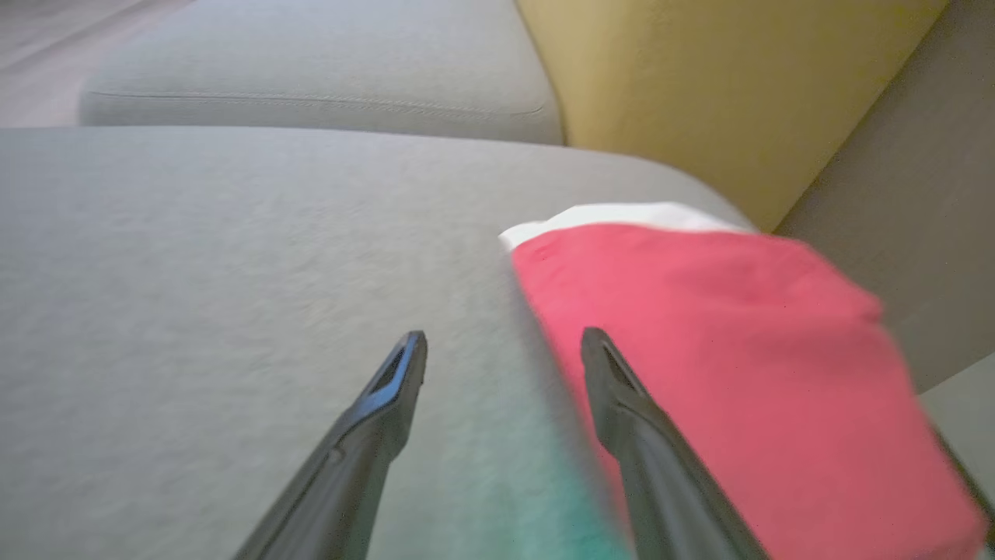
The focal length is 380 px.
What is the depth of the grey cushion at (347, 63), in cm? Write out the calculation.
Actual size ≈ 50.3 cm
Opposite edges: (115, 54), (543, 72)
Apparent size = sqrt((543 - 115)^2 + (72 - 54)^2) = 428 px
Depth = focal length * actual size / apparent size = 380 * 50.3 / 428 = 44.7 cm
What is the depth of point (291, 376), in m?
0.141
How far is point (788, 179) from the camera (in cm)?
46.9
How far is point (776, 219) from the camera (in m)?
0.524
